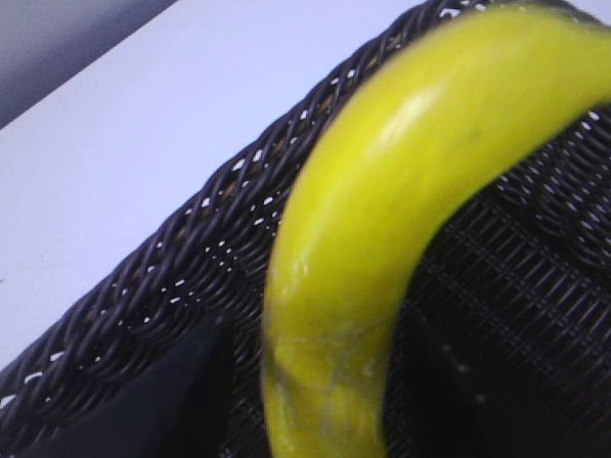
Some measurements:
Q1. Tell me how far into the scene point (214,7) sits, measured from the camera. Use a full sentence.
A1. The depth of point (214,7) is 31.1 cm.

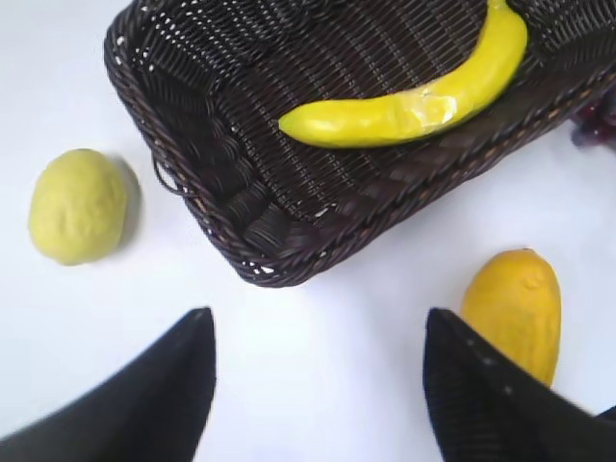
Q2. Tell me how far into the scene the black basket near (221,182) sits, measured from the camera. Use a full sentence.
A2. The depth of the black basket near (221,182) is 31.1 cm.

